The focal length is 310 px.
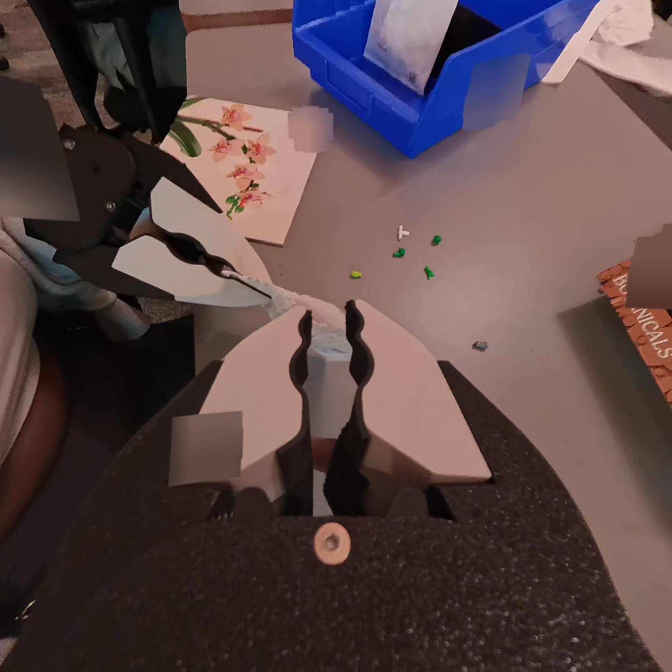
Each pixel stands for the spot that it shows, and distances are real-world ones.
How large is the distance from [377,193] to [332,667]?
0.349 m

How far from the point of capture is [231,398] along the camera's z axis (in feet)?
0.264

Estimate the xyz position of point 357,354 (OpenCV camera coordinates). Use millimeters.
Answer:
(7, 6, 101)

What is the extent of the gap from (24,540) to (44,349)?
14.9 cm

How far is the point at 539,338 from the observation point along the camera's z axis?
26.3 centimetres

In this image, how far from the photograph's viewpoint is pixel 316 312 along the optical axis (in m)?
0.161

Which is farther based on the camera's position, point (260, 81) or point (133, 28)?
point (133, 28)

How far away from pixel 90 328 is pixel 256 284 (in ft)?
0.944

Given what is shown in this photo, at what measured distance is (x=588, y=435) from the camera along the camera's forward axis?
0.760ft

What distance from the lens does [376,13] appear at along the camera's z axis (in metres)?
0.373

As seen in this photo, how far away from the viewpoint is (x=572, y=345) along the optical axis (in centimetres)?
26.1

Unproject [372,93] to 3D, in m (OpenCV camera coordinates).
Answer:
(0.037, -0.250, 0.312)

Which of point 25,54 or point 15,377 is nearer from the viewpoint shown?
point 15,377

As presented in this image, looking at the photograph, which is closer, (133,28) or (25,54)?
(133,28)

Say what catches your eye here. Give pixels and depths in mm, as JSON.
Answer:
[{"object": "flower booklet", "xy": [254, 165], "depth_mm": 336}, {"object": "bag", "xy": [330, 343], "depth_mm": 190}, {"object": "blue bin", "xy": [404, 118], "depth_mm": 302}]

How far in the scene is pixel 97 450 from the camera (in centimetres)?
26.9

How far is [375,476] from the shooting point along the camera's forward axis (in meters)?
0.073
